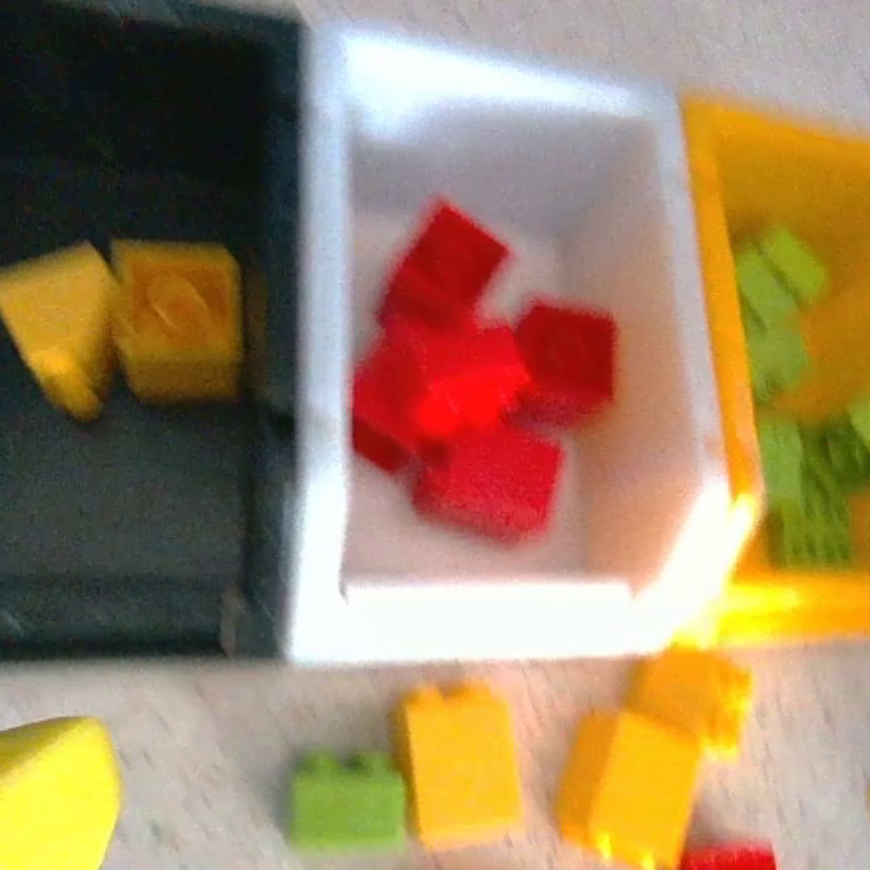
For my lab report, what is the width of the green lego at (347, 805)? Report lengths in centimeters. roughly 3.1 centimeters
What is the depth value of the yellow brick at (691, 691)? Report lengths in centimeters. roughly 26.2 centimeters
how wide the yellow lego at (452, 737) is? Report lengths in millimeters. roughly 33 millimeters
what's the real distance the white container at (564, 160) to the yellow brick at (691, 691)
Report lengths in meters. roughly 0.188 meters
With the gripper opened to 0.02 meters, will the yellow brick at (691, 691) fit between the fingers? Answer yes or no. no
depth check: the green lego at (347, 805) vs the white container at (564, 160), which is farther the white container
